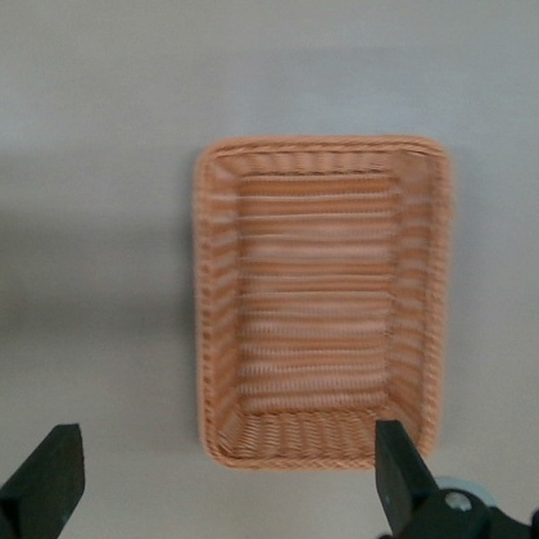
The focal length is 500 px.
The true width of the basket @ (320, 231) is 24.4 centimetres.
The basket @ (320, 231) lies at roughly 53.3 centimetres from the camera.
